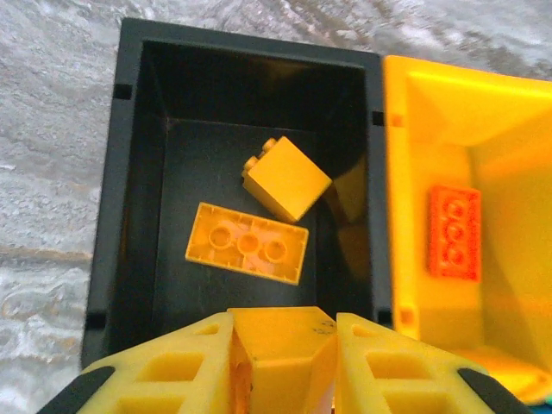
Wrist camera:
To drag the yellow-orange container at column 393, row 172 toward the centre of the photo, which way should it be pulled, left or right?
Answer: Left
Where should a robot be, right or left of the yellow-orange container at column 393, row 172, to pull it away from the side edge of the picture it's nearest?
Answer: Left
